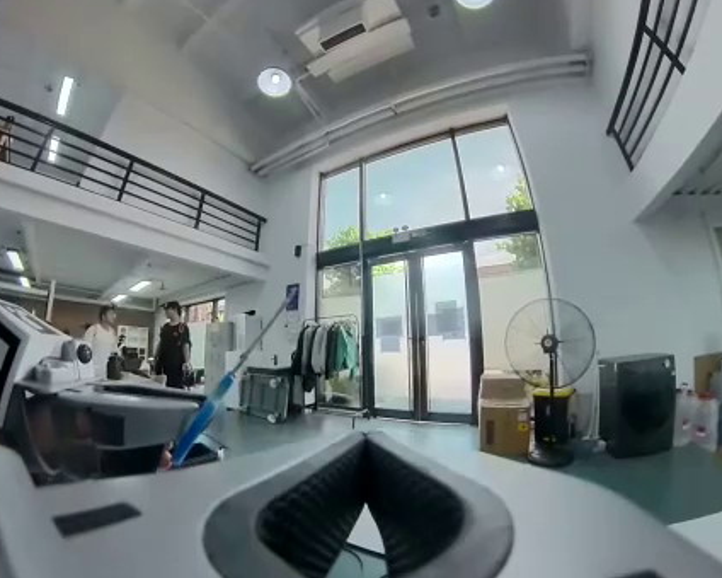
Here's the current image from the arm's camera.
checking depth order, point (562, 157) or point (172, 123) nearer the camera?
Point (562, 157)
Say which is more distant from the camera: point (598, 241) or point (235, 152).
Point (235, 152)
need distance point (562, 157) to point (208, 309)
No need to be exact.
Roughly 805cm
